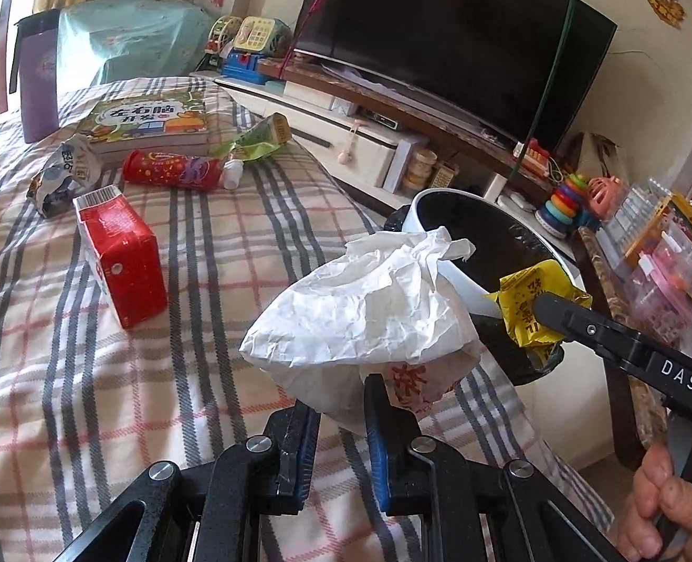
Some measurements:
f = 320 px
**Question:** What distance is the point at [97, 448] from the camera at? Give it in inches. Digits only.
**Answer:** 4.0

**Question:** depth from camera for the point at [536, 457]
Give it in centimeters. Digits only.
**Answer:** 16.2

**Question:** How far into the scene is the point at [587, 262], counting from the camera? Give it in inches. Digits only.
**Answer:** 24.7

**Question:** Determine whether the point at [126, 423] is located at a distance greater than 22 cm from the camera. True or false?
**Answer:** false

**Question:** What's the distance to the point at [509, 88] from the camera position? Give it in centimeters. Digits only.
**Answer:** 92.3

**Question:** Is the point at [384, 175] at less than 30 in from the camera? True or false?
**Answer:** false

